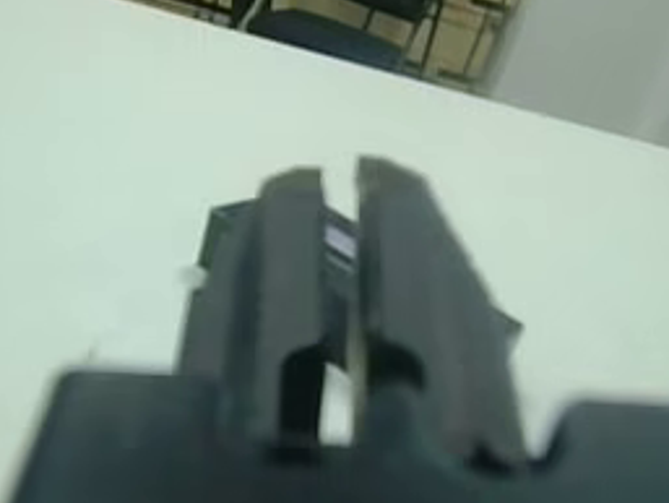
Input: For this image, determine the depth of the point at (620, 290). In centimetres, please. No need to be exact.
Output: 40
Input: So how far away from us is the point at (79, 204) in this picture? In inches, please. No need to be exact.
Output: 12
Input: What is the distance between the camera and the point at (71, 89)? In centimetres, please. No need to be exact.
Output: 42
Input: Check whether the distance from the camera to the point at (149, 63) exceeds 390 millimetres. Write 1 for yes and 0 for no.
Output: 1
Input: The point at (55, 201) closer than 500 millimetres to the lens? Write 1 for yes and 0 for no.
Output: 1
